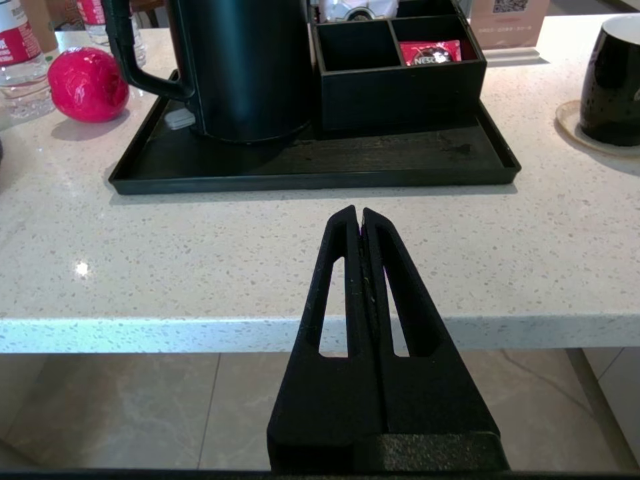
Input: How far are pixel (159, 420) and the black kettle seen at (242, 66) from each other?
Output: around 100.1cm
Input: How far off is the red fruit seen at (87, 83) from pixel (593, 379)?
Output: around 128.2cm
Input: Depth comparison between the black kettle seen at (242, 66) and pixel (593, 379): which is farther?
Output: pixel (593, 379)
Input: How far does pixel (43, 440) sit from pixel (215, 275)?
Output: around 109.3cm
Input: What's the depth to the red fruit seen at (87, 83)?
Output: around 44.1cm
Input: Need to know the nearer one: pixel (91, 113) or pixel (159, 420).
Output: pixel (91, 113)
Input: how far is it pixel (548, 25) to pixel (91, 113)
Output: around 65.6cm
Input: Identify the one closer to the camera: pixel (43, 440) or pixel (215, 275).
Output: pixel (215, 275)
